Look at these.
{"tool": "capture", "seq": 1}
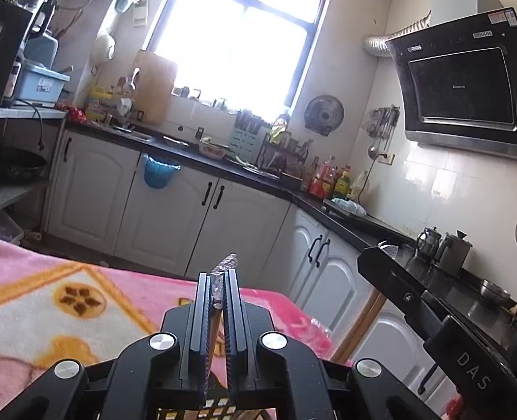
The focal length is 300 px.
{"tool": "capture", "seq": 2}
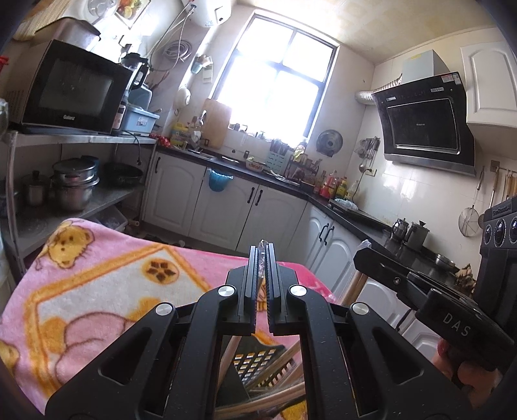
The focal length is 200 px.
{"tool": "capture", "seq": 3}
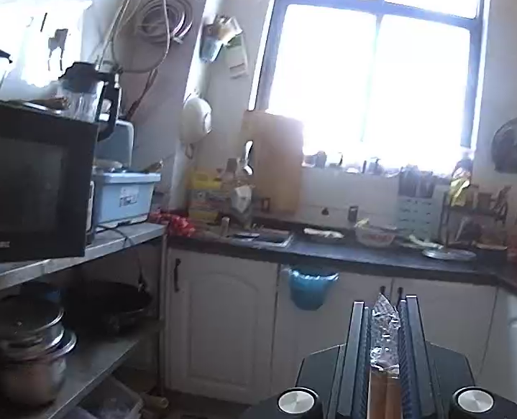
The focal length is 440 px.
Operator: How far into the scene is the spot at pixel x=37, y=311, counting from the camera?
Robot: ~0.94 meters
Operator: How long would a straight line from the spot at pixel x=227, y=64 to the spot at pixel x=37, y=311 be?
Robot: ~1.52 meters
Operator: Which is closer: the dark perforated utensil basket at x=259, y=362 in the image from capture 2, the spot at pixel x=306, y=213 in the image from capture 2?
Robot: the dark perforated utensil basket at x=259, y=362 in the image from capture 2
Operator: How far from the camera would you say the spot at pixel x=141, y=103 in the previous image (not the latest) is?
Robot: ~1.12 meters
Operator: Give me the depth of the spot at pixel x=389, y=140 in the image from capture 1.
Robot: ~1.83 meters
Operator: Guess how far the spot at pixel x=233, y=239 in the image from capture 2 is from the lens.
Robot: ~1.57 meters
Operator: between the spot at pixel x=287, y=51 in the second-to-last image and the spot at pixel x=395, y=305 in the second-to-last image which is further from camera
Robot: the spot at pixel x=287, y=51 in the second-to-last image
